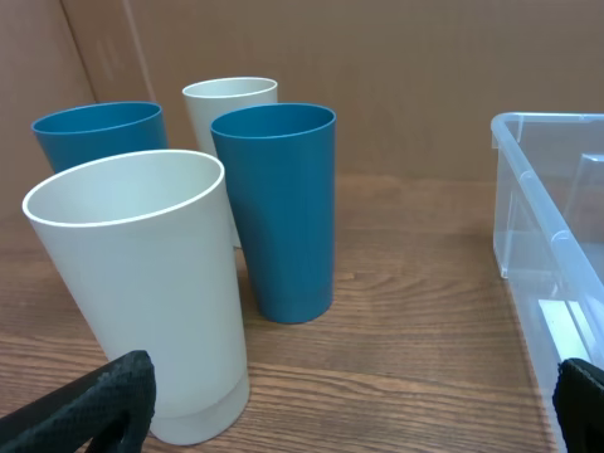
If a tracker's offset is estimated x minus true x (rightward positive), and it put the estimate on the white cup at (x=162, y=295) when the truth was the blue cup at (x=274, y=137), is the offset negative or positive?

Negative.

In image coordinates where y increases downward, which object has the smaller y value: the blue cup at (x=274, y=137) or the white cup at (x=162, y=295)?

The blue cup.

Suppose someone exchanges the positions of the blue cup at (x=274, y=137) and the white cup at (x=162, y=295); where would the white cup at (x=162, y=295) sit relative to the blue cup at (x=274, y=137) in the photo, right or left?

Right.

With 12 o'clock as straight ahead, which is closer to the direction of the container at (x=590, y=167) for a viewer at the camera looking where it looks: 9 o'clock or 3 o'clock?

3 o'clock.

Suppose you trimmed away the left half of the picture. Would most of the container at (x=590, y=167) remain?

Yes.

